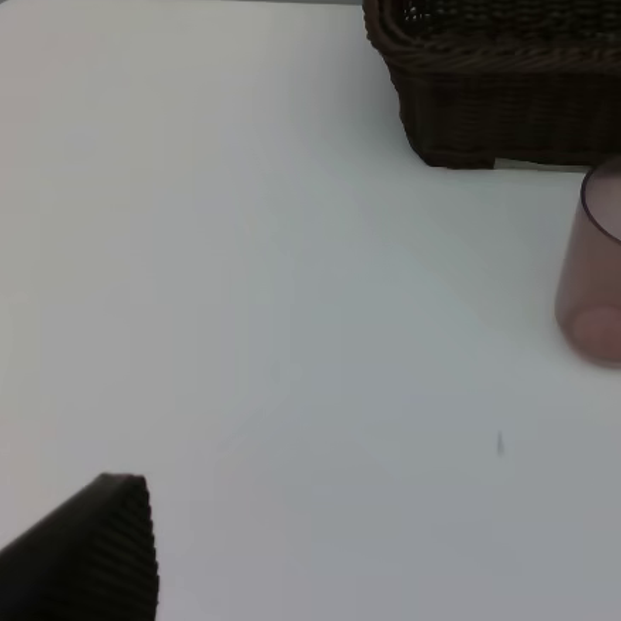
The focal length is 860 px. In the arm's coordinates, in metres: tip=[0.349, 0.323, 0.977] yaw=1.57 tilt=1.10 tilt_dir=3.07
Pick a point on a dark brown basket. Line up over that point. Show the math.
Dark brown basket: at (529, 51)
Going straight down, the gripper lands: below the picture
Gap right in the picture ≈ 0.083 m
Gap up in the picture ≈ 0.333 m
Picture right, in the arm's axes = (cos(yaw), sin(yaw)) = (cos(1.57), sin(1.57)) = (0.001, 1.000)
Picture up, in the arm's axes = (-sin(yaw), cos(yaw)) = (-1.000, 0.001)
Move = gap right × picture right + gap up × picture up = 0.083 × (0.001, 1.000) + 0.333 × (-1.000, 0.001) = (-0.333, 0.083) m
Target = tip + move = (0.349, 0.323) + (-0.333, 0.083) = (0.016, 0.406) m
Distance to move = √((-0.333)² + 0.083²) = 0.343 m
Lined up before moving (within 0.02 m)? 0.343 ≥ 0.02, so no
